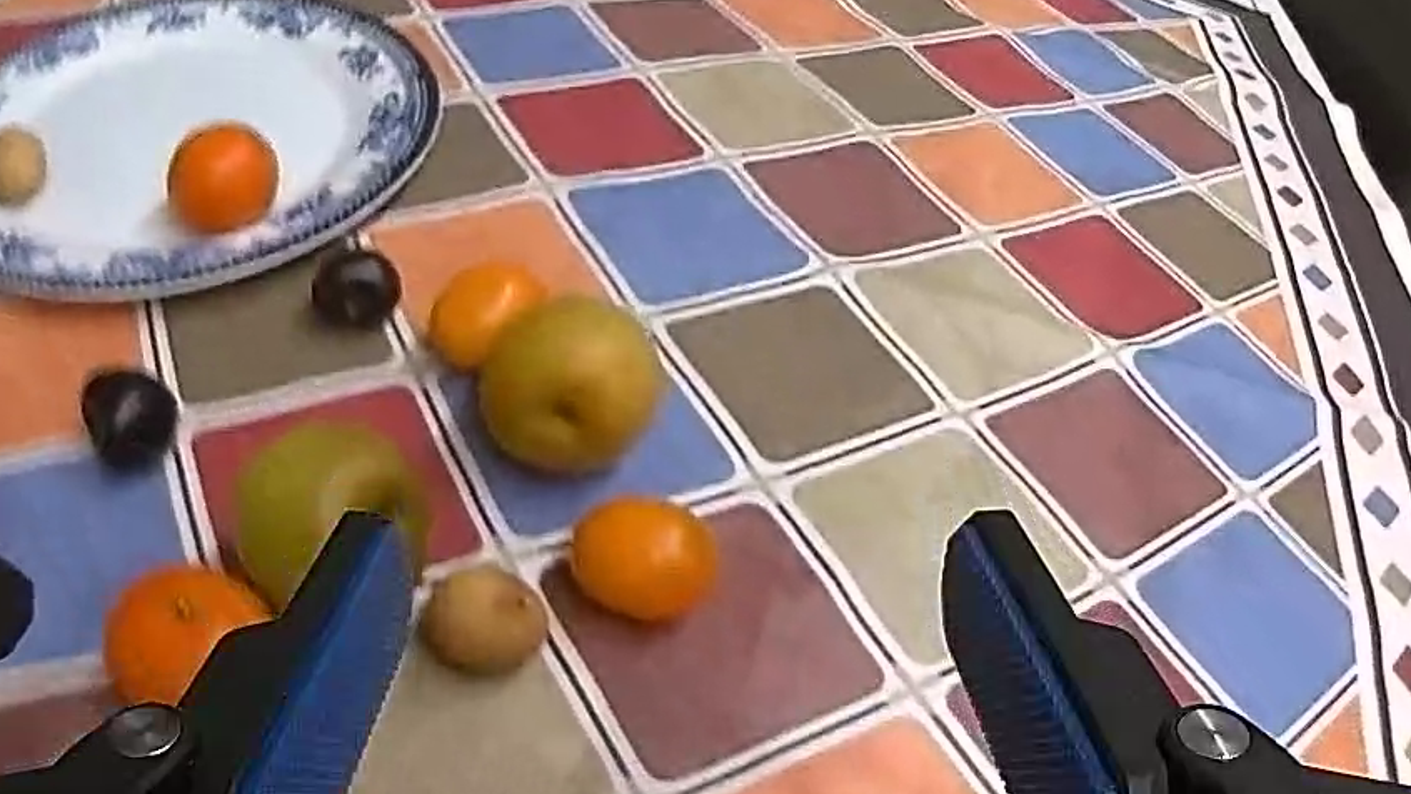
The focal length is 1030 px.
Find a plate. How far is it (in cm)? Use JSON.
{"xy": [332, 87], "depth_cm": 41.1}
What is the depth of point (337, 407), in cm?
28.7
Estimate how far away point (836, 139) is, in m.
0.443
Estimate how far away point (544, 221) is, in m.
0.369
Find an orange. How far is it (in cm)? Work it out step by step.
Position in the image: (639, 552)
Endpoints: (569, 559), (716, 559)
Apparent span = 716 - 569 = 147 px
Physical span: about 3.5 cm
Distance from the camera = focal length * physical span / apparent span = 1030 * 3.5 / 147 = 24.5 cm
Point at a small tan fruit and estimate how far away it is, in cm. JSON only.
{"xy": [481, 621], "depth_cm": 21.8}
